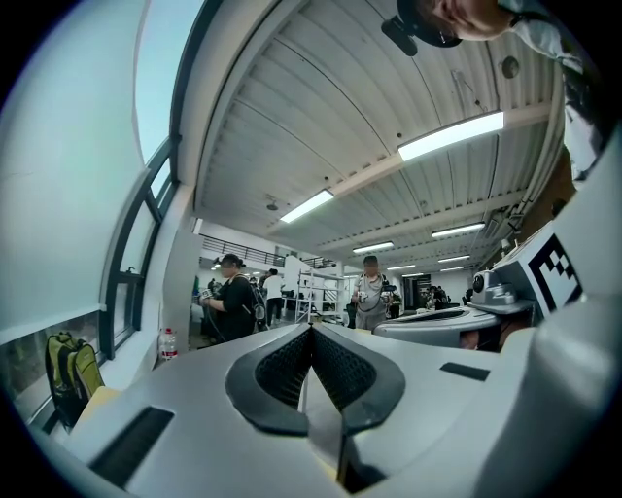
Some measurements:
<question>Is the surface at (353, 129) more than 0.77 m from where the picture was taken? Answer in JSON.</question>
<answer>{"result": true}</answer>
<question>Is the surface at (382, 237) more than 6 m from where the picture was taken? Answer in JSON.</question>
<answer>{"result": false}</answer>
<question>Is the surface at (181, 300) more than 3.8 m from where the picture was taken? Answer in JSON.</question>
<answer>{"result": false}</answer>
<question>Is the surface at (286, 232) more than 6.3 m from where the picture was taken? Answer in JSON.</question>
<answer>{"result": false}</answer>
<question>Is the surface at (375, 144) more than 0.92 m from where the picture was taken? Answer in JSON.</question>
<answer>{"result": true}</answer>
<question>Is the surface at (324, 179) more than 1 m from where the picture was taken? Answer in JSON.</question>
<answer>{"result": true}</answer>
